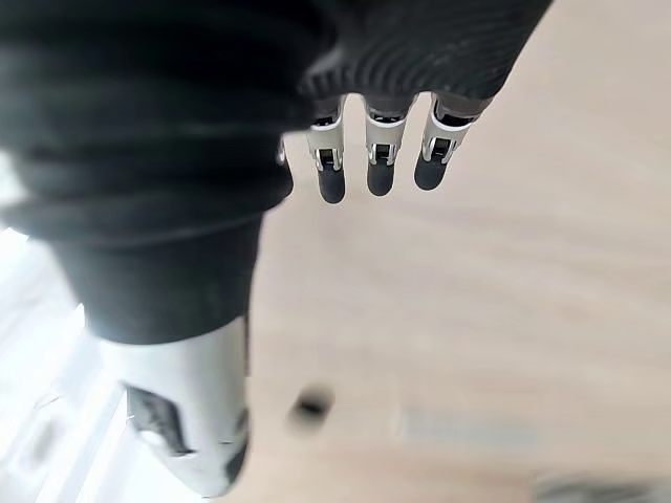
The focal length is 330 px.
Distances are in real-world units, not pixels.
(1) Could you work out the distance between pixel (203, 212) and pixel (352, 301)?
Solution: 0.440 m
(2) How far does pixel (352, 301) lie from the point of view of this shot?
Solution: 0.482 m
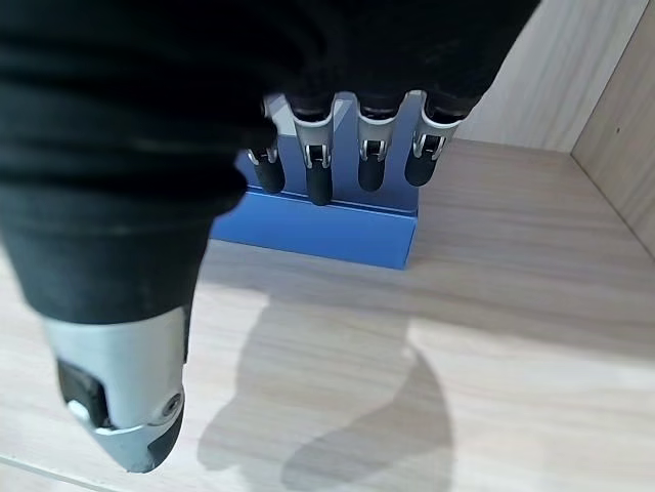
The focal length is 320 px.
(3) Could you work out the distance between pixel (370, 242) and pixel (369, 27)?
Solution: 0.135 m
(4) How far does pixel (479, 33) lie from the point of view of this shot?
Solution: 0.066 m
